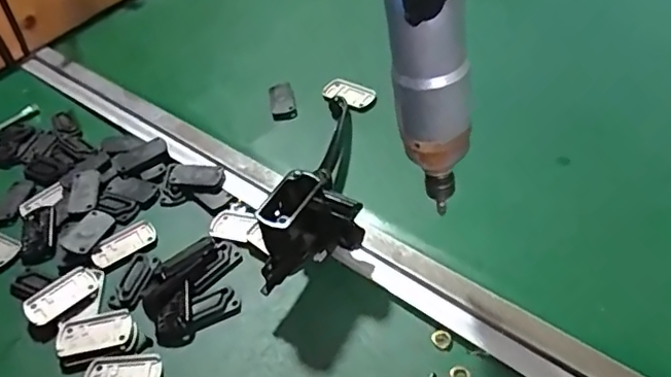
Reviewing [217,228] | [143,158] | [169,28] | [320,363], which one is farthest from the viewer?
[169,28]

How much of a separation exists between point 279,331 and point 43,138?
1.127 feet

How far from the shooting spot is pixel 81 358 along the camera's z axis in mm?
404

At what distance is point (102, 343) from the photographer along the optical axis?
408 mm

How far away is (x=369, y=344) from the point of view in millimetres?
388

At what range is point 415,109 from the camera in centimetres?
30.7

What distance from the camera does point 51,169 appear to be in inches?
21.42

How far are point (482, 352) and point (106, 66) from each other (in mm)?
539

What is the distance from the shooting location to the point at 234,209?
488 mm

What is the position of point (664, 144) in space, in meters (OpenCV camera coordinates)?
(0.272, -0.036, 0.478)

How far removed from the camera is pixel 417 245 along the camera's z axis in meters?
0.439

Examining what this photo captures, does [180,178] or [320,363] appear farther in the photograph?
[180,178]

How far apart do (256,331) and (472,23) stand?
13.67 inches

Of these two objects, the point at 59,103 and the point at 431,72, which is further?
the point at 59,103

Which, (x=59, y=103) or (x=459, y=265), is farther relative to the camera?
(x=59, y=103)

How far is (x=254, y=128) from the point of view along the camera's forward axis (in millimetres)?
558

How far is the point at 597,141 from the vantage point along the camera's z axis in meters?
0.484

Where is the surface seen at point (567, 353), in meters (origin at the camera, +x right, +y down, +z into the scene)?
(0.147, 0.105, 0.367)

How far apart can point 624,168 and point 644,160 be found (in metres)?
0.019

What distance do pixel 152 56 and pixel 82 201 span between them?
246mm

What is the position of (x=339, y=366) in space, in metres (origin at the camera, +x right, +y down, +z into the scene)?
(0.002, 0.118, 0.383)

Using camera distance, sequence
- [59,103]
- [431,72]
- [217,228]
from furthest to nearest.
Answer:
[59,103] > [217,228] > [431,72]

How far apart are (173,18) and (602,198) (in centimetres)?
54.5
